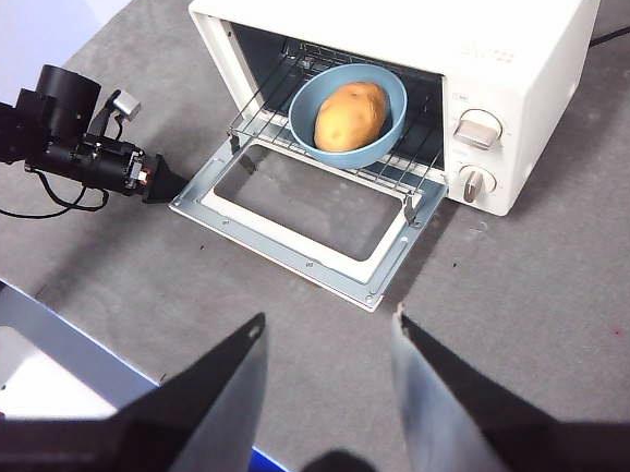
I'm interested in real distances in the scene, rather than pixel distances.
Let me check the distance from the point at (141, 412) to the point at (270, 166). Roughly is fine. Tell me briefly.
Approximately 584 mm.
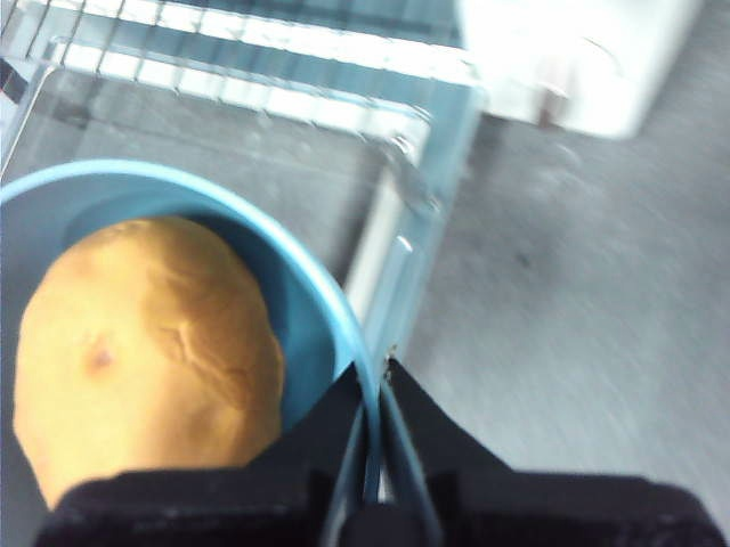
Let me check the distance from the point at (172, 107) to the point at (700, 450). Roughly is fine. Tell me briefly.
Approximately 341 mm.
